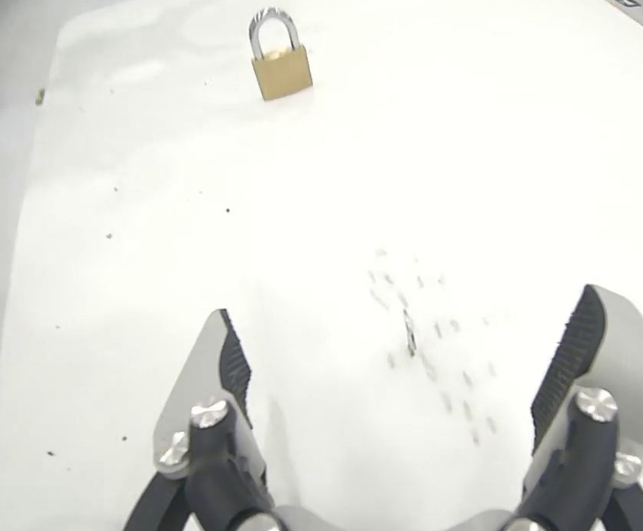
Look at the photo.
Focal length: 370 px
**Question:** How far off is the small silver key @ x=410, y=337 from whoever took this picture?
**Answer:** 190 mm

**Question:** Is the padlock @ x=280, y=66 less than 100 mm out from the lens?
**Answer:** no

**Question:** The surface at x=277, y=202 is it farther from camera than the surface at x=191, y=408?
**Answer:** yes

**Question:** Distance from the small silver key @ x=410, y=337 to the padlock @ x=280, y=66?
**Answer:** 249 mm

**Question:** I want to know how far the surface at x=36, y=471 is from the camera.
**Answer:** 191 mm

**Question:** Distance of the surface at x=145, y=258 from the lens?
**Answer:** 259 mm

**Question:** how far past the surface at x=493, y=266 is the surface at x=236, y=174, depth-wise
**Answer:** 86 mm

